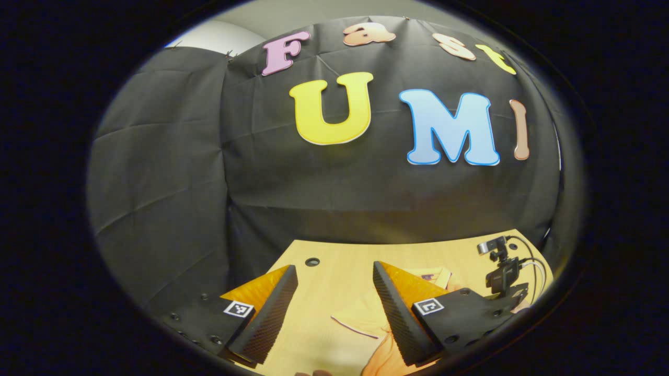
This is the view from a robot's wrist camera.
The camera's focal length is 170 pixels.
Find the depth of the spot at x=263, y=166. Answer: About 74.6 cm.
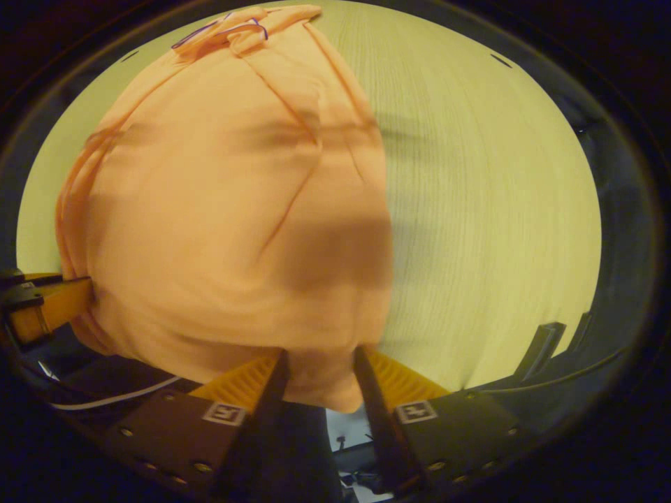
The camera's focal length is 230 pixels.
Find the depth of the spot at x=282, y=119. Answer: About 11.5 cm.
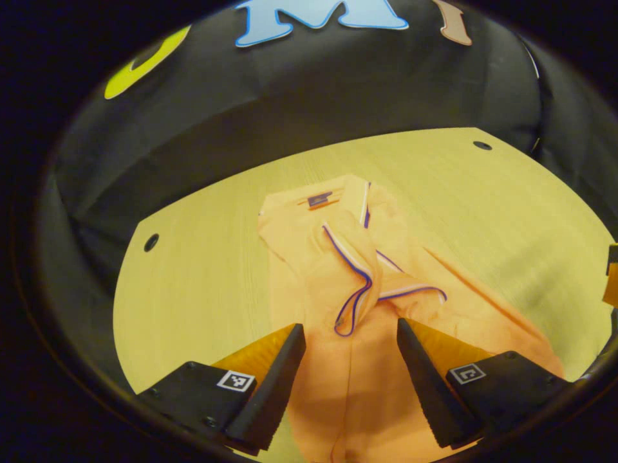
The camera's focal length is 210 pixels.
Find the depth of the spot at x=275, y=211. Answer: About 33.1 cm.
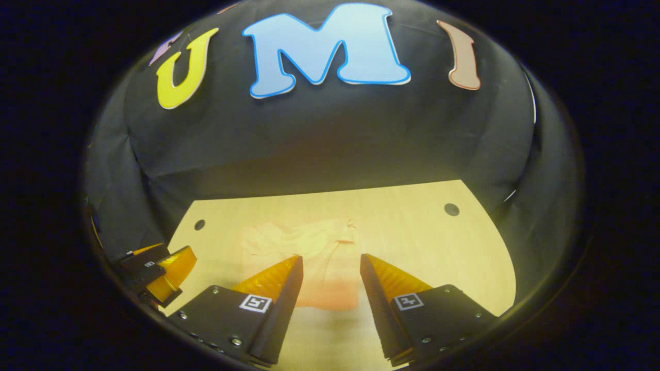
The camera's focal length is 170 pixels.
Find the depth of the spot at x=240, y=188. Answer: About 53.2 cm.
